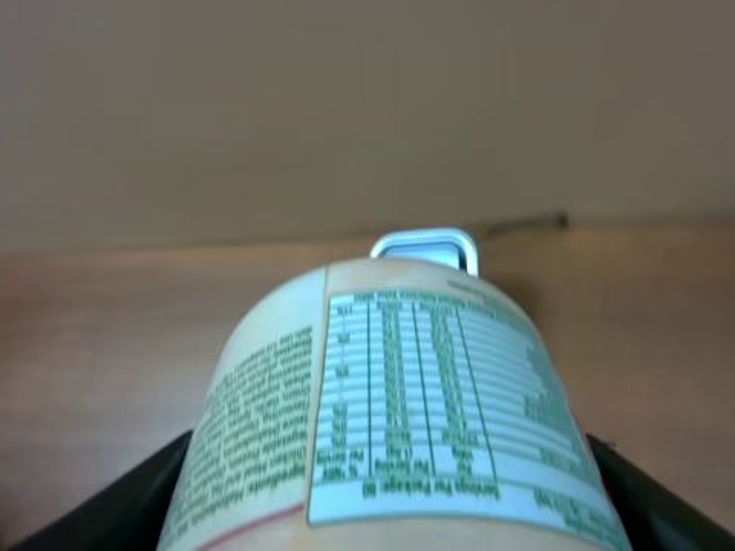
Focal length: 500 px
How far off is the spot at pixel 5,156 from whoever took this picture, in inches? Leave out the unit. 19.8
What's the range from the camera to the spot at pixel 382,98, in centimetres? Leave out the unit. 37.6
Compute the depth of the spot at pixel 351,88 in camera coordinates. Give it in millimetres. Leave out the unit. 372
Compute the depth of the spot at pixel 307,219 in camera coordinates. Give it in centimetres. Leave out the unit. 52.2
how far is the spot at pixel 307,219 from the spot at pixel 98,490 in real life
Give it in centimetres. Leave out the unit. 31.8
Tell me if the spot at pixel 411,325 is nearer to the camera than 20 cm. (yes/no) Yes.
